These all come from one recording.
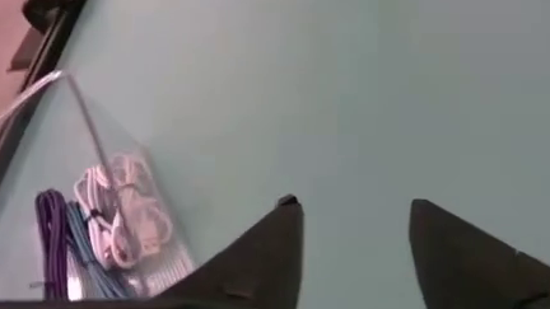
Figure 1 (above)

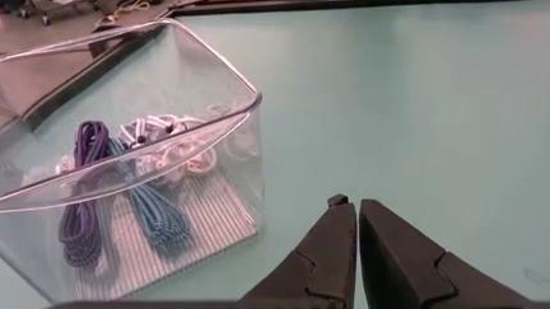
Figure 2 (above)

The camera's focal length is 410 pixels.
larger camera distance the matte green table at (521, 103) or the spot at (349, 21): The spot at (349, 21).
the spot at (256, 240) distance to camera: 10.5 inches.
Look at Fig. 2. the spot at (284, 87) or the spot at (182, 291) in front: The spot at (182, 291).
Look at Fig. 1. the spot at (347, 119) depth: 13.3 inches.
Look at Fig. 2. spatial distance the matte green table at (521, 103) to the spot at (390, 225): 11.6 inches.
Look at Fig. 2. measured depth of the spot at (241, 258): 10.2 inches.
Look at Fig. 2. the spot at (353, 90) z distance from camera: 14.8 inches.
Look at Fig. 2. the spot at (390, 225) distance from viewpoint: 3.4 inches.
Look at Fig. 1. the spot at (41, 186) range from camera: 17.7 inches.
